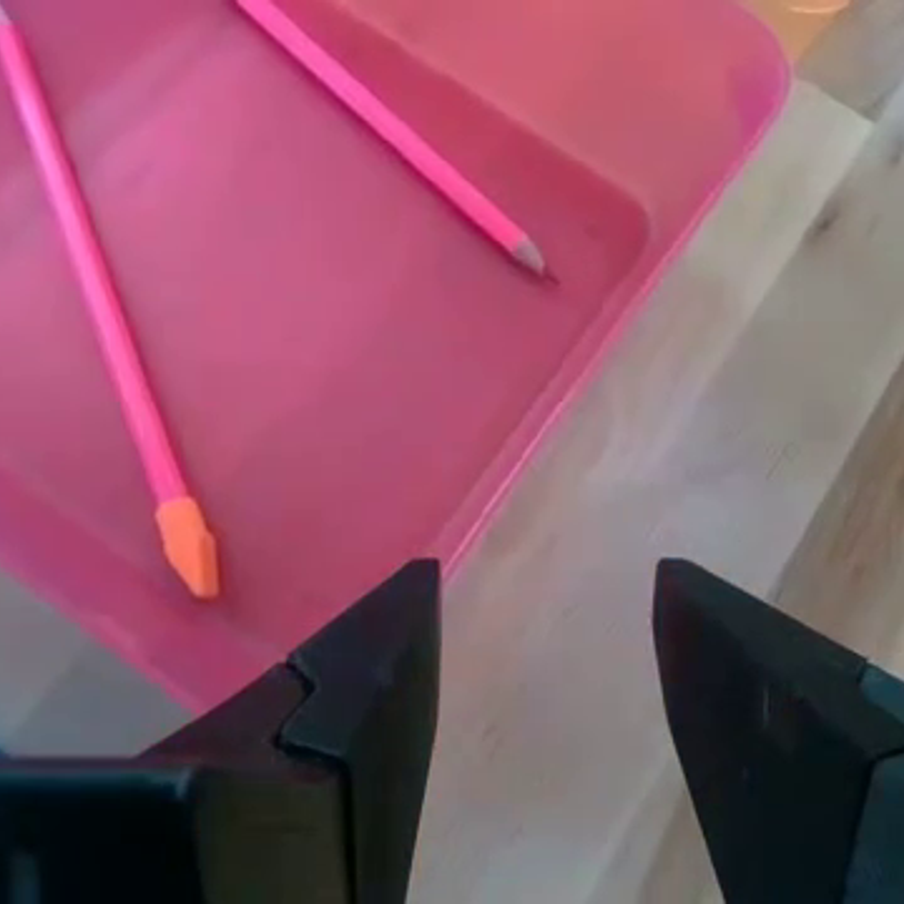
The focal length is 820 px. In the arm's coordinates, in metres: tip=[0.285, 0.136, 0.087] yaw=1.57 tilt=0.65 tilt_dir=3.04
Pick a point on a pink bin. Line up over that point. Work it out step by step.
Pink bin: pixel (372, 362)
Going straight down, the gripper lands at: (499, 652)
Error right in the image ≈ -0.035 m
Error up in the image ≈ 0.077 m
Image right, in the arm's axes = (cos(yaw), sin(yaw)) = (cos(1.57), sin(1.57)) = (0.001, 1.000)
Image up, in the arm's axes = (-sin(yaw), cos(yaw)) = (-1.000, 0.001)
Move = error right · image right + error up · image up = -0.035 · (0.001, 1.000) + 0.077 · (-1.000, 0.001) = (-0.077, -0.035) m
Target = tip + move = (0.285, 0.136) + (-0.077, -0.035) = (0.208, 0.101) m
Distance to move = √((-0.077)² + (-0.035)²) = 0.085 m
Already lined up (within 0.02 m)? 0.085 ≥ 0.02, so no
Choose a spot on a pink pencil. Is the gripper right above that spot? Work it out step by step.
Pink pencil: pixel (184, 528)
Going straight down, the gripper lands at: (499, 652)
Error right in the image ≈ -0.078 m
Error up in the image ≈ 0.028 m
Image right, in the arm's axes = (cos(yaw), sin(yaw)) = (cos(1.57), sin(1.57)) = (0.001, 1.000)
Image up, in the arm's axes = (-sin(yaw), cos(yaw)) = (-1.000, 0.001)
Move = error right · image right + error up · image up = -0.078 · (0.001, 1.000) + 0.028 · (-1.000, 0.001) = (-0.028, -0.078) m
Target = tip + move = (0.285, 0.136) + (-0.028, -0.078) = (0.257, 0.058) m
Distance to move = √((-0.028)² + (-0.078)²) = 0.083 m
Lined up (within 0.02 m)? 0.083 ≥ 0.02, so no
